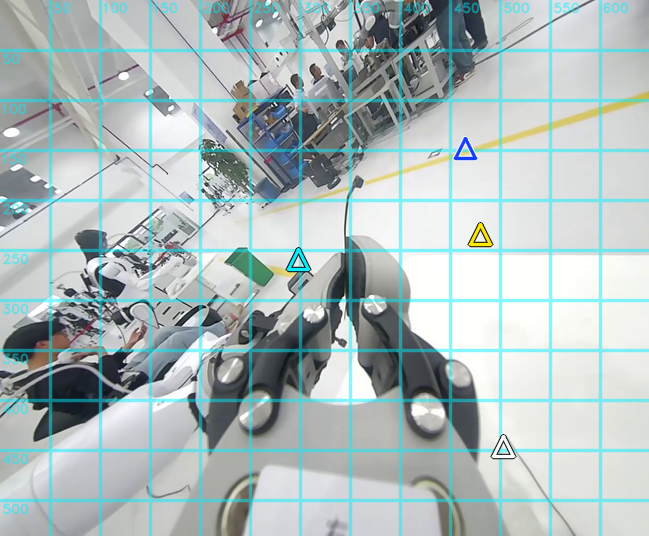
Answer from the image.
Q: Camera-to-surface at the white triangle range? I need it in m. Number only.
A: 0.27
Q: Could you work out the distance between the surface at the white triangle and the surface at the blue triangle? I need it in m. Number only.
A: 2.35
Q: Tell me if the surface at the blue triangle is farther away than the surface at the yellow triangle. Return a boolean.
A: True
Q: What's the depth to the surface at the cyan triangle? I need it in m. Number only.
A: 2.53
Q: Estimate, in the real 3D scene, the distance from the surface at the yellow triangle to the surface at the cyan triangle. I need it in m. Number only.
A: 1.78
